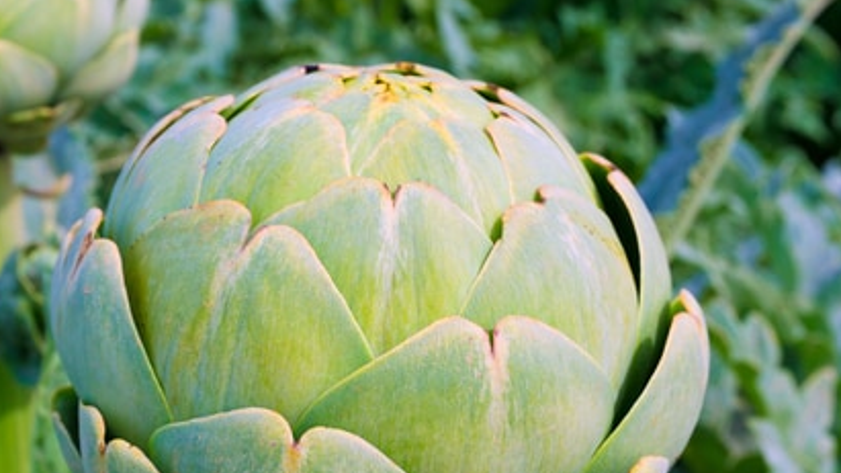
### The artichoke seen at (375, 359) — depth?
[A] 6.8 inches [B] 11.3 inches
B

